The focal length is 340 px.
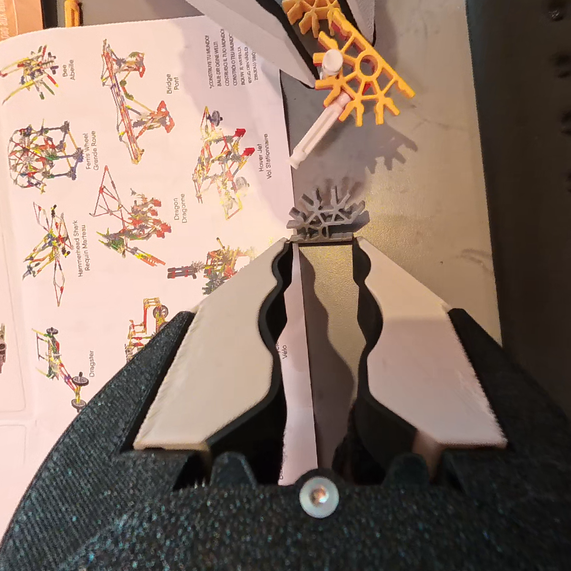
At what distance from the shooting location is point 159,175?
0.17 metres

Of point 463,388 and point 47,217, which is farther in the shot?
point 47,217

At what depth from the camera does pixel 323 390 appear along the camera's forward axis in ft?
0.50

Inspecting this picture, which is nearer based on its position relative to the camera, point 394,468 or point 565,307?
point 394,468

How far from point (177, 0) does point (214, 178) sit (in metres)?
0.09

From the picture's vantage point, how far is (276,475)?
6.10 inches

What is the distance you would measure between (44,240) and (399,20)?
0.649 ft

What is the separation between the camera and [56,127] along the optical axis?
0.18m

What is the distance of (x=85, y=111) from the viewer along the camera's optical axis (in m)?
0.18

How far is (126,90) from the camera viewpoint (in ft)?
0.57

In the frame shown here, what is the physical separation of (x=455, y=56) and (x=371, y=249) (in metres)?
0.10

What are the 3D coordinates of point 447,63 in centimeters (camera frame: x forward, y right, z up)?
(14.2, 7.3, 9.9)

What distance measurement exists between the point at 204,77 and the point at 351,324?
0.14m

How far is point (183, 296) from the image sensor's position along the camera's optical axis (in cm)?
16.8

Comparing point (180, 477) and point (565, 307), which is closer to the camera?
point (180, 477)

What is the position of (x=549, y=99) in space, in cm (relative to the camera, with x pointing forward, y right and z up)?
(11.4, 9.8, 6.9)

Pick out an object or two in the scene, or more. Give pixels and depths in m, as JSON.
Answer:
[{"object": "grey snowflake connector", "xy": [327, 218], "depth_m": 0.144}, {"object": "printed instruction sheet", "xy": [118, 159], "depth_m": 0.175}, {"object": "table", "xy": [425, 190], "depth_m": 0.143}]

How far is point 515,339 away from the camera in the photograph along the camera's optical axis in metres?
0.12
